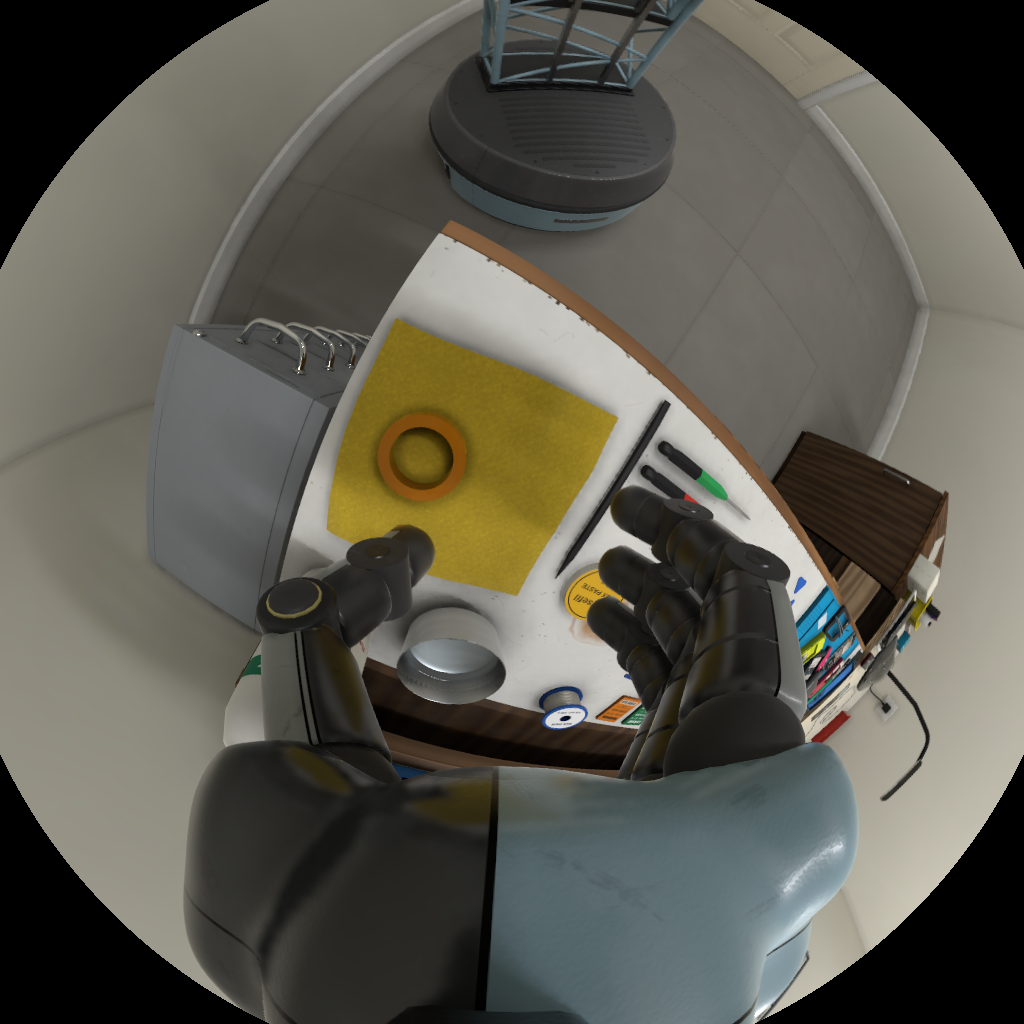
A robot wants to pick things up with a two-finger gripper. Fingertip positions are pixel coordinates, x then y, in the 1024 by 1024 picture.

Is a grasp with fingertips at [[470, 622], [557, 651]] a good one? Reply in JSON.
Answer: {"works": false, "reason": "finger_hits_object"}

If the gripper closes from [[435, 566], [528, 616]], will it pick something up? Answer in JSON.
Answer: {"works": false, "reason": "misses"}

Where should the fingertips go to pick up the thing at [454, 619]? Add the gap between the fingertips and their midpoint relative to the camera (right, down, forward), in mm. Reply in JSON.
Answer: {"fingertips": [[396, 615], [510, 622]], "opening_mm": 89, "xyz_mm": [-45, 83, 251]}

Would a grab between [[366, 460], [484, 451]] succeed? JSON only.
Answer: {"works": true}

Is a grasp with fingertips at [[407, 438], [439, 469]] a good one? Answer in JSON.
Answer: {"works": false, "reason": "too_narrow"}

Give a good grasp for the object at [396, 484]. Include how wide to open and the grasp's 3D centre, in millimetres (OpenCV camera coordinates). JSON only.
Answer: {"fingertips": [[370, 426], [475, 484]], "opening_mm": 74, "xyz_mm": [-53, -34, 198]}

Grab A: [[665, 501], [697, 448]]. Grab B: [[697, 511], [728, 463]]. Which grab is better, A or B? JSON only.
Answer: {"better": "B", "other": "blocked"}

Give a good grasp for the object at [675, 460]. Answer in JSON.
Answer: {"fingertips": [[702, 505], [717, 461]]}

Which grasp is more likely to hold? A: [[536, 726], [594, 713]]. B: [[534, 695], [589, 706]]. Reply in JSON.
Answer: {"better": "B", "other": "misses"}

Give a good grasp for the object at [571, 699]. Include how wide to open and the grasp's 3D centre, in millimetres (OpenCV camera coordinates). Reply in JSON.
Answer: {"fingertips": [[530, 709], [592, 694]], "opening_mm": 68, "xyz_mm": [52, 202, 320]}

